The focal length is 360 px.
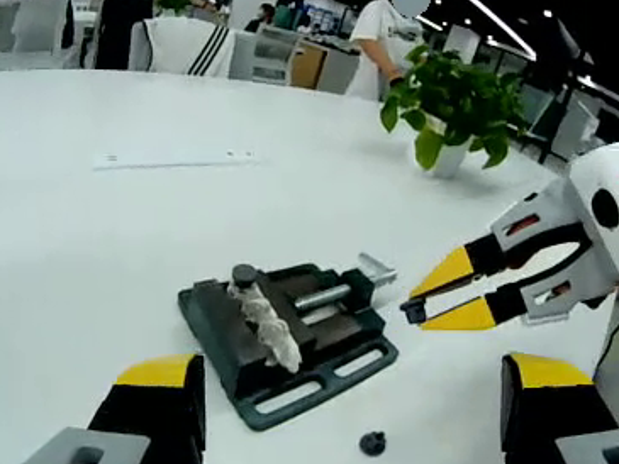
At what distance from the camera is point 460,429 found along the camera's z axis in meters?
0.245

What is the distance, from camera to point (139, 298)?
0.916ft

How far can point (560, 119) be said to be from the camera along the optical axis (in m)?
1.582

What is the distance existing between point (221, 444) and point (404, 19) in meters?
1.848

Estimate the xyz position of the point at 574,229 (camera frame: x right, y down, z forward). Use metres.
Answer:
(0.170, 0.001, 0.187)

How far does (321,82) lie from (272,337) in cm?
514.9

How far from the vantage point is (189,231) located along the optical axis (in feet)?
1.238

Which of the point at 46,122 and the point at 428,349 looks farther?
the point at 46,122

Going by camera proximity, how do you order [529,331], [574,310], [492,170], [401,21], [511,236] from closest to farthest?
[511,236] < [529,331] < [574,310] < [492,170] < [401,21]

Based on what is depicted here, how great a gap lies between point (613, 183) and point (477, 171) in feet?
3.030

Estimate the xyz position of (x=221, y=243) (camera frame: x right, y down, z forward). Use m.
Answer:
(-0.095, 0.012, 0.379)

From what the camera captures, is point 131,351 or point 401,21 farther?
point 401,21

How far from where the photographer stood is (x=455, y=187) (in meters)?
0.784

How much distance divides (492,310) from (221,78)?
3.669 ft

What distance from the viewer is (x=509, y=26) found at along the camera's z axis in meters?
4.287

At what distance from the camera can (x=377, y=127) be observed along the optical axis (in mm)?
1067

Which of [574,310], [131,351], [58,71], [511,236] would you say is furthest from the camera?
[58,71]

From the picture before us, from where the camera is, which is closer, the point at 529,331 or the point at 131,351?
the point at 131,351

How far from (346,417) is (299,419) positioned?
0.119 ft

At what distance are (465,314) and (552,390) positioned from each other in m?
0.131

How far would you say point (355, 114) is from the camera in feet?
3.744

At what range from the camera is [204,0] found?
3167mm

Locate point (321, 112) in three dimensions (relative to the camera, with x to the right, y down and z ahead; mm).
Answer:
(32, -355, 1027)
